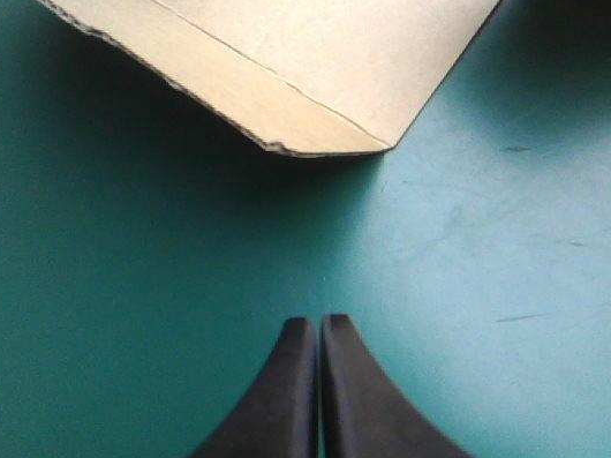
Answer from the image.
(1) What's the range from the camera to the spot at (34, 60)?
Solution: It's roughly 10.0 inches from the lens.
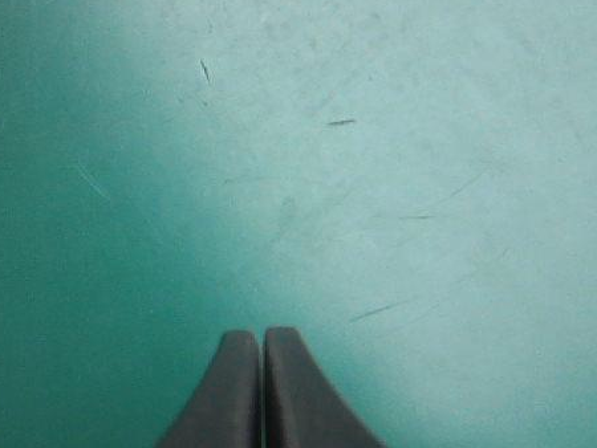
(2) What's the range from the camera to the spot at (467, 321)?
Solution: It's roughly 7.9 inches from the lens.
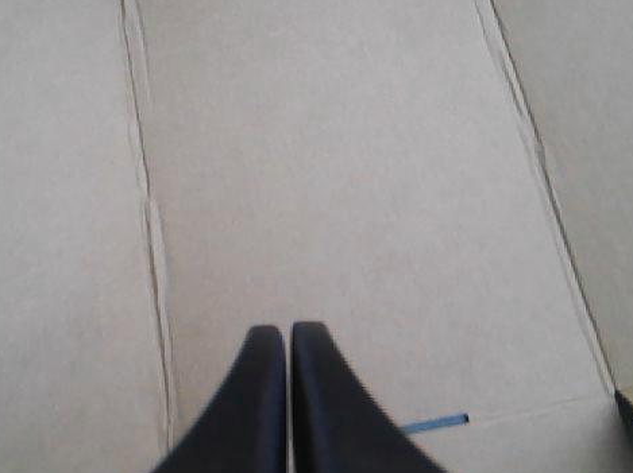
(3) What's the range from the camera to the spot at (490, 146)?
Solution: It's roughly 11.9 inches from the lens.
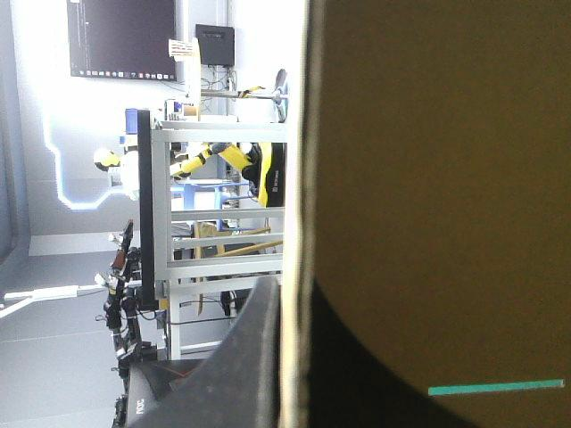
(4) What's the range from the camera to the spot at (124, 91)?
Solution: It's roughly 203.1 inches from the lens.
